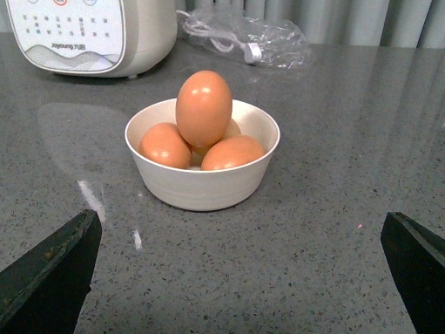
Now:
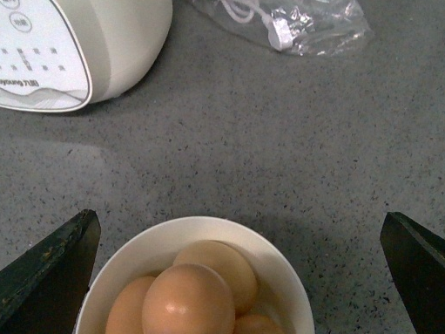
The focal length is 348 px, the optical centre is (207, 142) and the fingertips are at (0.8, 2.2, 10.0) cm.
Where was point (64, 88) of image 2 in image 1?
[103, 52]
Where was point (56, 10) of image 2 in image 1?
out of view
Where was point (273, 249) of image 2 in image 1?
[253, 108]
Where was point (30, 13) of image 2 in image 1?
out of view
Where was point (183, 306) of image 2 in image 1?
[205, 91]
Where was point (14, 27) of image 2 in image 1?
[83, 1]
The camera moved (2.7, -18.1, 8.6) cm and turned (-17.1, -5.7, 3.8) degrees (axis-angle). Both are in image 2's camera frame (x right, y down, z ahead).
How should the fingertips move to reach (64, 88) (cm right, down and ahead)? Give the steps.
Same point in image 1: (103, 52)
Lens distortion: small
Corrected for the turn = (103, 52) rotated by (17.1, 5.7, -3.8) degrees = (119, -60)
Shift in y = -60 - 88 = -148 px
Pixels from centre = -60 - 142 = -202 px
Depth = (focal length × move down - pixels from centre × move ahead) / shift = (348 × (-18.1) - (-202) × 8.6) / (-148) = (-6298.8 - (-1737.2)) / (-148) = -4561.6 / (-148) = 30.8 cm
Right of the camera = (x - centre x) × depth / focal length = (64 - 207) × 30.8 / 348 = -12.7 cm
Down from the camera = (y - centre y) × depth / focal length = (88 - 142) × 30.8 / 348 = -4.8 cm
From the fingertips = (right, down, depth) - fingertips = (-12.7, -4.8, 30.8) - (0.8, 2.2, 10.0) = (-13.5, -7.0, 20.8) cm
Between the fingers? no
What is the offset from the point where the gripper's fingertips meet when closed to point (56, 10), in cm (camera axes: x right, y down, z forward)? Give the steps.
Same point in image 1: out of view, so can't triangulate
Depth ≈ 25.0 cm
Right of the camera ≈ -11.0 cm
Down from the camera ≈ -9.7 cm
From the fingertips = (right, down, depth) - fingertips = (-11.0, -9.7, 25.0) - (0.8, 2.2, 10.0) = (-11.8, -11.9, 15.0) cm
Between the fingers? no
